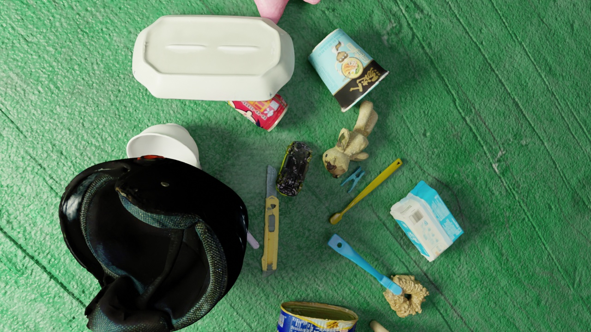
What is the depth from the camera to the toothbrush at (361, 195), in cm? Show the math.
Edge pixels: (330, 223), (402, 160)
True size parallel to the image plane ≈ 18.5 cm
Size in pixels = √((402 − 330)² + (223 − 160)²) = 96 px
Focal length ≈ 420 px
Distance from the camera = focal length × true size ÷ size in pixels = 420 × 18.5 ÷ 96 = 80.9 cm
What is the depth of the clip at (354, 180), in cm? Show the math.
Edge pixels: (340, 186), (361, 166)
True size parallel to the image plane ≈ 5.4 cm
Size in pixels = √((361 − 340)² + (186 − 166)²) = 29 px
Distance from the camera = focal length × true size ÷ size in pixels = 420 × 5.4 ÷ 29 = 78.2 cm
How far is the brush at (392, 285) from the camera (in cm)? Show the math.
Edge pixels: (335, 233), (414, 314)
True size parallel to the image plane ≈ 21.7 cm
Size in pixels = √((414 − 335)² + (314 − 233)²) = 113 px
Distance from the camera = focal length × true size ÷ size in pixels = 420 × 21.7 ÷ 113 = 80.7 cm
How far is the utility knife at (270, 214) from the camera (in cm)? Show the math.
Edge pixels: (274, 168), (268, 275)
True size parallel to the image plane ≈ 19.6 cm
Size in pixels = √((274 − 268)² + (275 − 168)²) = 107 px
Distance from the camera = focal length × true size ÷ size in pixels = 420 × 19.6 ÷ 107 = 76.9 cm
